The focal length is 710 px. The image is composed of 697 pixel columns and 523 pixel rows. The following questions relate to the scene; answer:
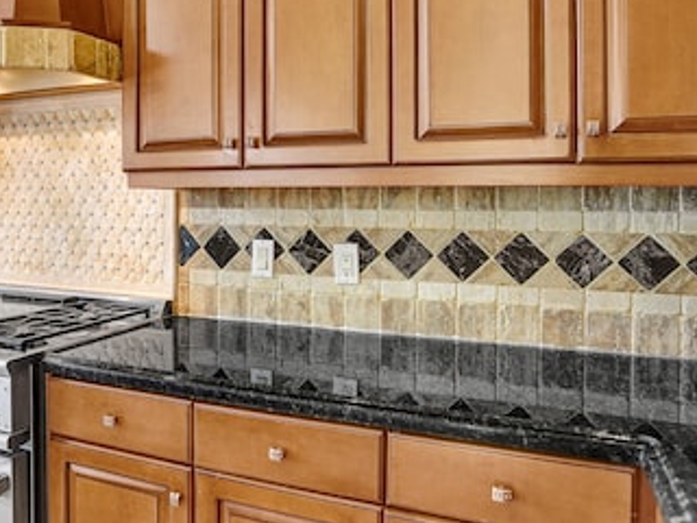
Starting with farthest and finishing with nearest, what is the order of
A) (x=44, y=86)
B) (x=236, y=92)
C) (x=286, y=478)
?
(x=44, y=86), (x=236, y=92), (x=286, y=478)

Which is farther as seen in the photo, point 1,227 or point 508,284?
point 1,227

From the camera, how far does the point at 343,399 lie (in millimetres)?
1526

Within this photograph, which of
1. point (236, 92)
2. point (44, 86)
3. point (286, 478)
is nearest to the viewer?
point (286, 478)

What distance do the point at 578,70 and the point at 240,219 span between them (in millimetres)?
1087

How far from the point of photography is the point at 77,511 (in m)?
1.75

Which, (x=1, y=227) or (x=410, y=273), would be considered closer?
(x=410, y=273)

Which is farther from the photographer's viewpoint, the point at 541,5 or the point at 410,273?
the point at 410,273

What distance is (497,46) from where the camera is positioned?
1.69 meters

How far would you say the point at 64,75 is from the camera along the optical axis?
2.07 meters

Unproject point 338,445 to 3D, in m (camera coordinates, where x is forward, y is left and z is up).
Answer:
(1.53, 0.03, -0.38)

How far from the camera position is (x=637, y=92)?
1614 mm

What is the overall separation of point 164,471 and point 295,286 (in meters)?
0.76

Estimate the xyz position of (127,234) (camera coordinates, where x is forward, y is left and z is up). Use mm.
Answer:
(2395, 775, 93)

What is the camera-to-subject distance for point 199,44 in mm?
1919

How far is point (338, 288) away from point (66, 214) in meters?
1.07

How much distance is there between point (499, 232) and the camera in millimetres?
2056

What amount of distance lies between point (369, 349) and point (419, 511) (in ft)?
1.81

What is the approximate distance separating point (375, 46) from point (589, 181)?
582mm

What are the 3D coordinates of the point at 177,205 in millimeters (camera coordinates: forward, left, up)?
(2320, 576, 186)

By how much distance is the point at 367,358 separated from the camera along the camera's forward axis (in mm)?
1882

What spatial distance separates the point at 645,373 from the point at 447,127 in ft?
2.41

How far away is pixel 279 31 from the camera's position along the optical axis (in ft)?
6.05
